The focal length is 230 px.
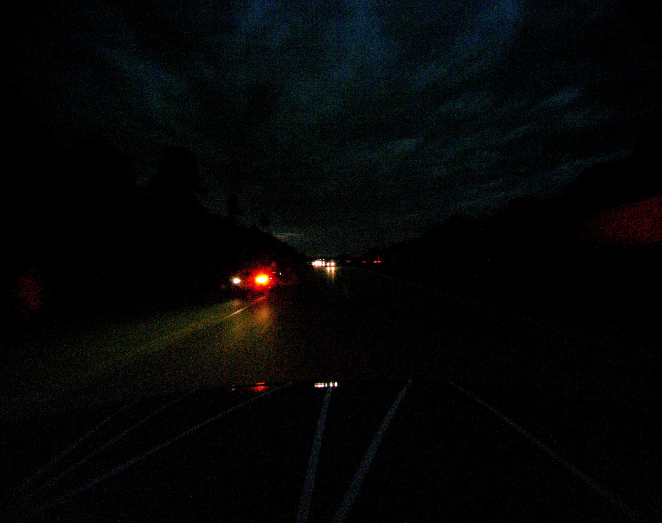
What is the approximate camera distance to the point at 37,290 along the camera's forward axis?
14.4m

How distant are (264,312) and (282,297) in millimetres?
3172

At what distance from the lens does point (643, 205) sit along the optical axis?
37.0 meters

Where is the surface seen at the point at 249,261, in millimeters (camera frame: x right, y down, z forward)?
(-21852, -578, 61337)

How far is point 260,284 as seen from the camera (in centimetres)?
1189

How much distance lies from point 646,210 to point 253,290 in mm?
54035

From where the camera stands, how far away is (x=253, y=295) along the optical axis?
12.3 m

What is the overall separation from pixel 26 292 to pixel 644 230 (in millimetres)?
64404

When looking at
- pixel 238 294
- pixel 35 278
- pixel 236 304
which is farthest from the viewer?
pixel 35 278

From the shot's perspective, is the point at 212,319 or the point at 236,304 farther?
the point at 236,304

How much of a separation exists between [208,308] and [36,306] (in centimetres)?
914

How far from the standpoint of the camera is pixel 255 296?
1185 cm

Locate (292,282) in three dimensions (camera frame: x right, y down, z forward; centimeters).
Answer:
(-318, 150, 1866)

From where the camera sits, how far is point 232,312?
812cm

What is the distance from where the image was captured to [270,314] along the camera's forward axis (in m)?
7.55

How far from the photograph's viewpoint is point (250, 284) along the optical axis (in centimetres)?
1179

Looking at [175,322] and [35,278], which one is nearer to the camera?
[175,322]

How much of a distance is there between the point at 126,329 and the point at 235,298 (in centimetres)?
489

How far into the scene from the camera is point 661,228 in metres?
30.8

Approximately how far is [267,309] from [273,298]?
2495 millimetres

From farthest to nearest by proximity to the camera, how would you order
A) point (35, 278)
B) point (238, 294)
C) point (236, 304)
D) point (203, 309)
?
point (35, 278) > point (238, 294) > point (236, 304) > point (203, 309)

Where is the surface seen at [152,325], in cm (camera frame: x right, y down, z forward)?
(-514, 175, 663)
